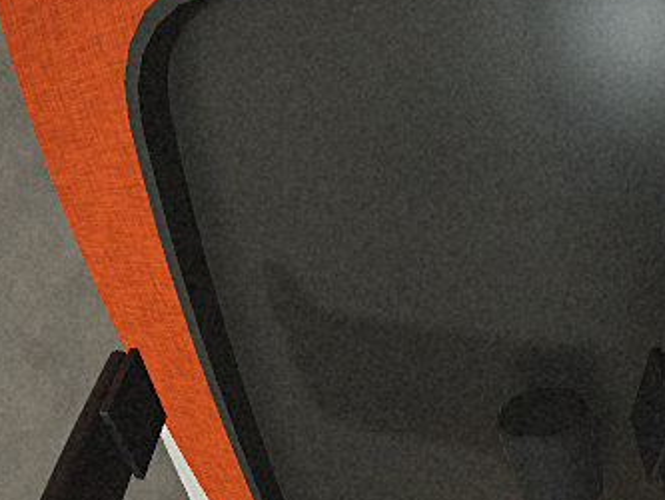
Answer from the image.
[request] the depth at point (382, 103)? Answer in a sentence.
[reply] It's about 5.5 inches away.
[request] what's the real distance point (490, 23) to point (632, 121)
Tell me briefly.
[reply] roughly 1.4 inches
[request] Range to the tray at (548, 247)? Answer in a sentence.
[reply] The camera is 5.4 inches from the tray at (548, 247).
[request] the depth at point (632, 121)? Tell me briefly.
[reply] Depth: 4.4 inches.
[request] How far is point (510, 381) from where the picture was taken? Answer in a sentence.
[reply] The depth is 6.4 inches.
